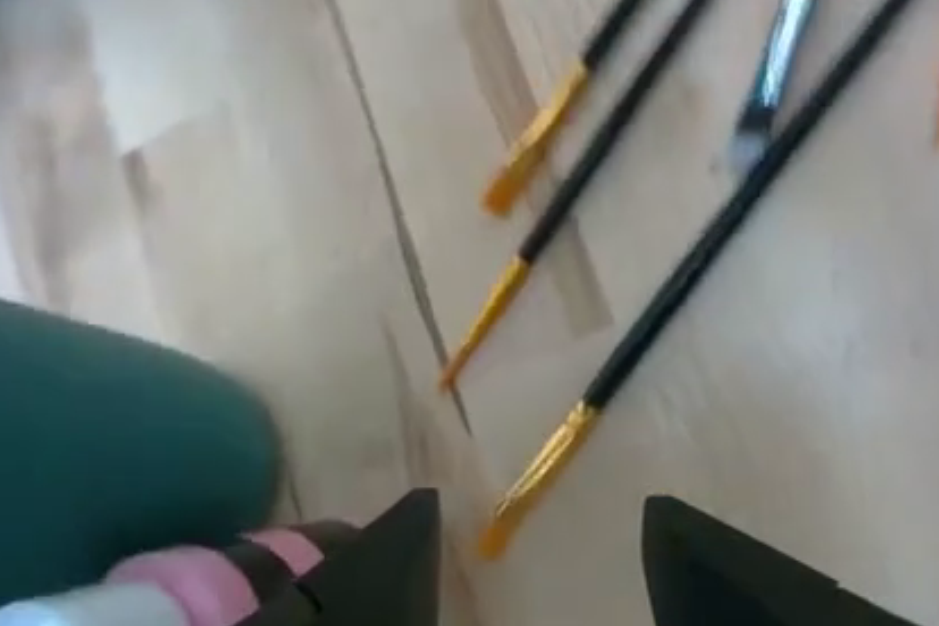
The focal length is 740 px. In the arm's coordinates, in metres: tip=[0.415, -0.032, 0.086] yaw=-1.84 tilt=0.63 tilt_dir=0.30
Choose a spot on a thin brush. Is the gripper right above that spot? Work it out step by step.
Thin brush: at (572, 432)
Where the gripper would land: (630, 522)
Gap right in the image ≈ -0.012 m
Gap up in the image ≈ 0.022 m
Image right, in the arm's axes = (cos(yaw), sin(yaw)) = (cos(-1.84), sin(-1.84)) = (-0.266, -0.964)
Image up, in the arm's axes = (-sin(yaw), cos(yaw)) = (0.964, -0.266)
Move = gap right × image right + gap up × image up = -0.012 × (-0.266, -0.964) + 0.022 × (0.964, -0.266) = (0.024, 0.006) m
New position = tip + move = (0.415, -0.032) + (0.024, 0.006) = (0.439, -0.026) m
Length of the move = √(0.024² + 0.006²) = 0.025 m
Lined up (within 0.02 m)? 0.025 ≥ 0.02, so no
